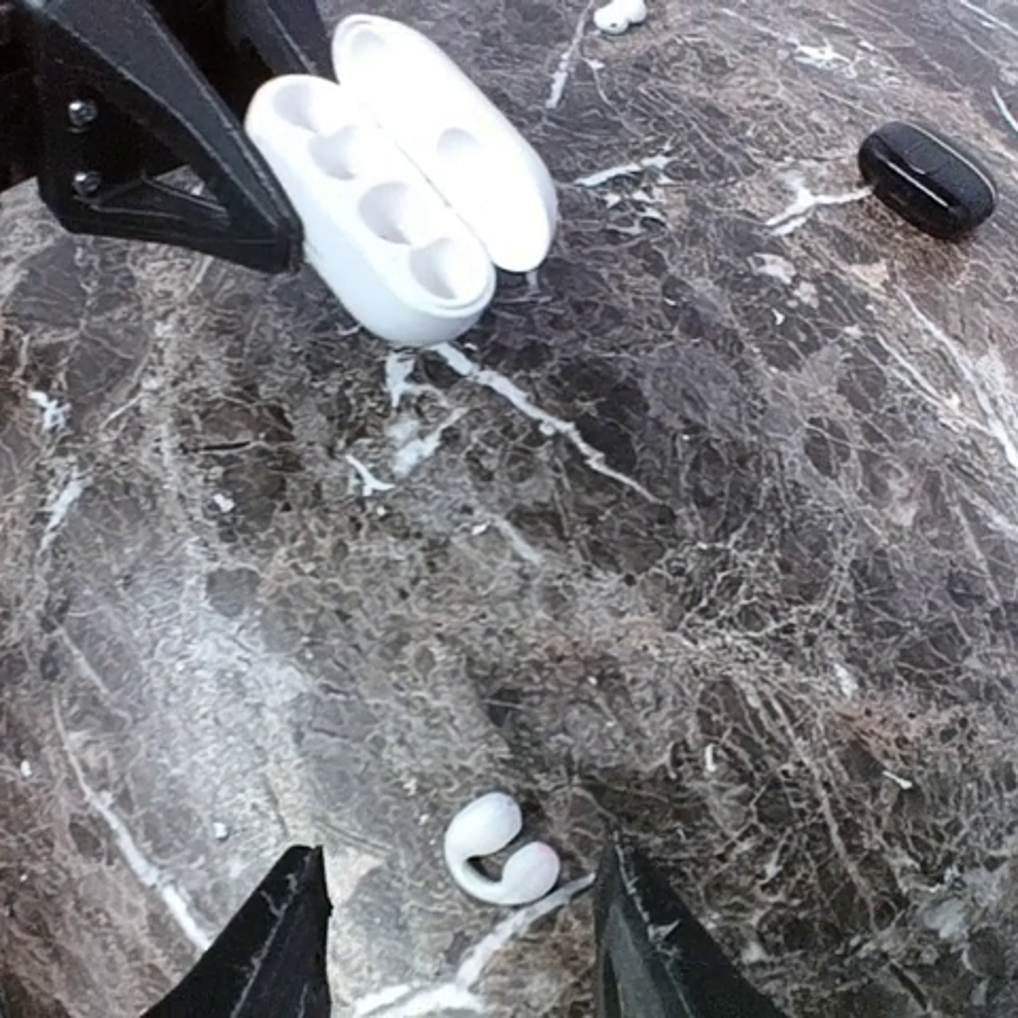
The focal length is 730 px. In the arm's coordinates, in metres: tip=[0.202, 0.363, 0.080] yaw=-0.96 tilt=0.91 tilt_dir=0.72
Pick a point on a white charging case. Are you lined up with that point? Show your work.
White charging case: pixel (416, 189)
Going straight down, the gripper lands at: (503, 866)
Offset right in the image ≈ -0.006 m
Offset up in the image ≈ 0.120 m
Image right, in the arm's axes = (cos(yaw), sin(yaw)) = (cos(-0.96), sin(-0.96)) = (0.574, -0.819)
Image up, in the arm's axes = (-sin(yaw), cos(yaw)) = (0.819, 0.574)
Move = offset right · image right + offset up · image up = -0.006 · (0.574, -0.819) + 0.120 · (0.819, 0.574) = (0.095, 0.074) m
Goal = tip + move = (0.202, 0.363) + (0.095, 0.074) = (0.297, 0.437) m
Distance to move = √(0.095² + 0.074²) = 0.120 m
Lined up (within 0.02 m)? 0.120 ≥ 0.02, so no
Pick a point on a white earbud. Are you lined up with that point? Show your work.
White earbud: pixel (486, 826)
Going straight down, the gripper lands at: (503, 866)
Offset right in the image ≈ -0.004 m
Offset up in the image ≈ 0.009 m
Image right, in the arm's axes = (cos(yaw), sin(yaw)) = (cos(-0.96), sin(-0.96)) = (0.574, -0.819)
Image up, in the arm's axes = (-sin(yaw), cos(yaw)) = (0.819, 0.574)
Move = offset right · image right + offset up · image up = -0.004 · (0.574, -0.819) + 0.009 · (0.819, 0.574) = (0.005, 0.008) m
Goal = tip + move = (0.202, 0.363) + (0.005, 0.008) = (0.207, 0.371) m
Distance to move = √(0.005² + 0.008²) = 0.009 m
Lined up (within 0.02 m)? 0.009 < 0.02, so yes
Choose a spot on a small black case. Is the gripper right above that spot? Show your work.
Small black case: pixel (919, 174)
Going straight down, the gripper lands at: (503, 866)
Offset right in the image ≈ 0.158 m
Offset up in the image ≈ 0.201 m
Image right, in the arm's axes = (cos(yaw), sin(yaw)) = (cos(-0.96), sin(-0.96)) = (0.574, -0.819)
Image up, in the arm's axes = (-sin(yaw), cos(yaw)) = (0.819, 0.574)
Move = offset right · image right + offset up · image up = 0.158 · (0.574, -0.819) + 0.201 · (0.819, 0.574) = (0.255, -0.014) m
Goal = tip + move = (0.202, 0.363) + (0.255, -0.014) = (0.457, 0.349) m
Distance to move = √(0.255² + (-0.014)²) = 0.255 m
Lined up (within 0.02 m)? 0.255 ≥ 0.02, so no
